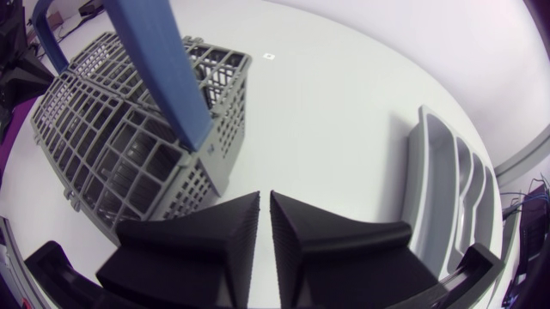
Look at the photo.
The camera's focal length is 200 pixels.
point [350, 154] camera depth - 0.239 metres
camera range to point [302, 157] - 0.231 metres
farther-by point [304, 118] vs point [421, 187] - 0.088 metres
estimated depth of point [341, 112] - 0.271 metres
